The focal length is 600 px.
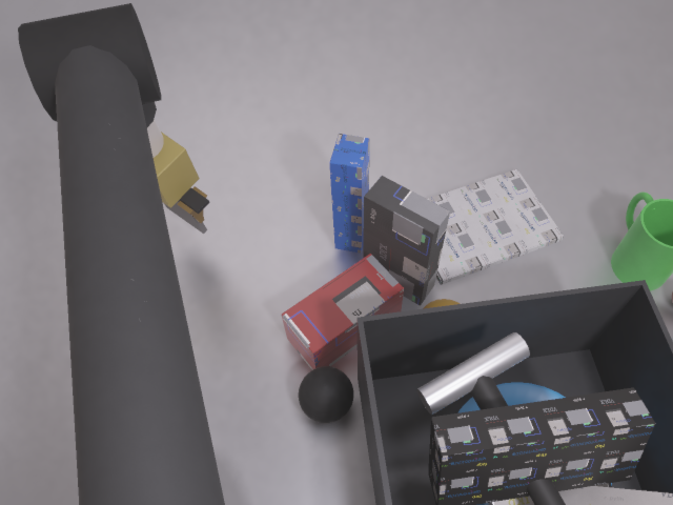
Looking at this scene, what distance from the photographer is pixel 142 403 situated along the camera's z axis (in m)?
0.293

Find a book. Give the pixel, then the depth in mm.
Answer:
[492,225], 839 mm

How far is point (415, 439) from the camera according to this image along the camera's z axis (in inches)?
27.33

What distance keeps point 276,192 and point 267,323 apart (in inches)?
8.40

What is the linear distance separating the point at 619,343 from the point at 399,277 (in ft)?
0.884

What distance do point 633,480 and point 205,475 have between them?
22.23 inches

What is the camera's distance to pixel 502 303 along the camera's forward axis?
598 millimetres

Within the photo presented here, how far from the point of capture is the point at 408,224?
2.168ft

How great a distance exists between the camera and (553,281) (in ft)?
2.627

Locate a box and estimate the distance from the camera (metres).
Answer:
[537,446], 0.499 metres

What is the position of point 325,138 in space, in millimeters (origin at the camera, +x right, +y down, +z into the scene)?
(-17, -179, 950)

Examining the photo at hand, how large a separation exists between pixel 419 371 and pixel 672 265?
1.129ft

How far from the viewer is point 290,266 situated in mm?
827

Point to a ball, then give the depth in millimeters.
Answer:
(325, 395), 666 millimeters

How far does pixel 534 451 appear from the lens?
50.4 centimetres

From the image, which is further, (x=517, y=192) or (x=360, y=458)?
(x=517, y=192)

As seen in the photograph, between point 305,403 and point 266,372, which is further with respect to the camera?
point 266,372

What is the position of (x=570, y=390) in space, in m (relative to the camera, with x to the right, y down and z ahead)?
(0.284, 0.167, 0.717)

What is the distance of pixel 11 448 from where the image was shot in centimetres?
71.1

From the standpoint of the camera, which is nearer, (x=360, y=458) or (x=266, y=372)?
(x=360, y=458)
